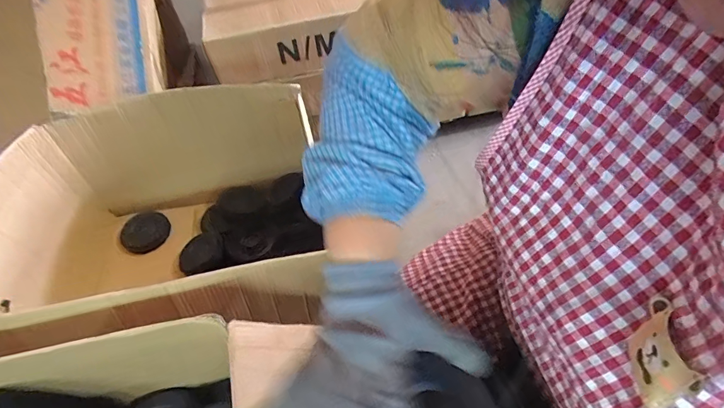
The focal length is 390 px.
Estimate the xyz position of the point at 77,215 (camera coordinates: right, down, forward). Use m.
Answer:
(-0.705, 0.029, 0.975)

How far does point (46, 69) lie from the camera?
3.097 feet

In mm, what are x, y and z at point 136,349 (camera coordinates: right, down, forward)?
(-329, 212, 574)

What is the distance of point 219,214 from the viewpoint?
1.06 metres

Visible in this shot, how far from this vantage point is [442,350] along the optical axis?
0.27 metres

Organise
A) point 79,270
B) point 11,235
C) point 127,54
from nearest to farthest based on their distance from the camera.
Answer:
point 11,235 < point 79,270 < point 127,54

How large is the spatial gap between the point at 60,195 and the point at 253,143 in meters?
0.48

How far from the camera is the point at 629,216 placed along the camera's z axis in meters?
0.20

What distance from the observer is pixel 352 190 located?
31.7 centimetres

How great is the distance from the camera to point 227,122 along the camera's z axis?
1051 mm

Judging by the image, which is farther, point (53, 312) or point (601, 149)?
point (53, 312)

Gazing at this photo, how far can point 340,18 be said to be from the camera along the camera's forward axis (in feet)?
4.77

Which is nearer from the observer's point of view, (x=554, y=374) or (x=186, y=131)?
(x=554, y=374)

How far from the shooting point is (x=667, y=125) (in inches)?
7.24

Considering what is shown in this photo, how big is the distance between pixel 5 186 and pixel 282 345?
67.4 cm

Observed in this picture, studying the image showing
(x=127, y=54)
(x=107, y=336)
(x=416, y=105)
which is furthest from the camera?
(x=127, y=54)

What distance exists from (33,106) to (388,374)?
1156 mm

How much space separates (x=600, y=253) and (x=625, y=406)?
0.247ft

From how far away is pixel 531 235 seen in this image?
0.25m

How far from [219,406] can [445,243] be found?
18.24 inches

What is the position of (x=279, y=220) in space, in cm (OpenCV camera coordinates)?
(-20.4, 4.1, 96.8)

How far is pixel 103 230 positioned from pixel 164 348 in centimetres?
61.7

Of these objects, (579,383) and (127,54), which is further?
(127,54)
